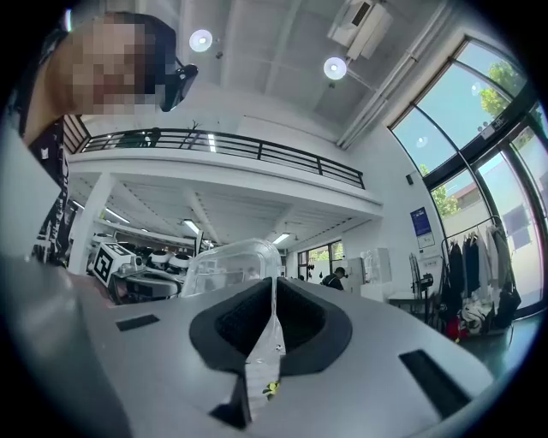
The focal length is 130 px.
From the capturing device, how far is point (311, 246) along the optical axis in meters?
5.477

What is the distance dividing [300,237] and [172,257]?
4.589 meters

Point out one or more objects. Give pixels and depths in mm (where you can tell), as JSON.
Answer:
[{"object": "see-through box", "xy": [226, 266]}, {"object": "railing", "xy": [257, 148], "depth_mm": 2547}]

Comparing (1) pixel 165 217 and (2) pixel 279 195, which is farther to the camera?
(1) pixel 165 217

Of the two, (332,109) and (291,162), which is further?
(332,109)

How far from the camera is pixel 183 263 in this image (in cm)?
139.9

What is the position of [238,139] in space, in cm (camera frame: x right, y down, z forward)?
(-76.4, -168.6, 252.1)

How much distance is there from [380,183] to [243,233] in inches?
189.46

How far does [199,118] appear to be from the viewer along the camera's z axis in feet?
12.584

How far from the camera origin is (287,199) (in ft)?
7.218

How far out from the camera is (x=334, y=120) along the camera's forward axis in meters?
3.771

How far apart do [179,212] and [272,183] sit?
3249 mm

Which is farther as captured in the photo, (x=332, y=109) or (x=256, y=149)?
(x=332, y=109)

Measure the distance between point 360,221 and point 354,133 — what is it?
8.639 ft

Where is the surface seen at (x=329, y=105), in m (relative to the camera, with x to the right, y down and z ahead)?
(1.848, -3.694, 3.331)

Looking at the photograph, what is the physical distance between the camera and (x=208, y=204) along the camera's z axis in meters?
2.994

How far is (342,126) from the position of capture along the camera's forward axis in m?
3.895

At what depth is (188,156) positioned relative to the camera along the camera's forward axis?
68.80 inches
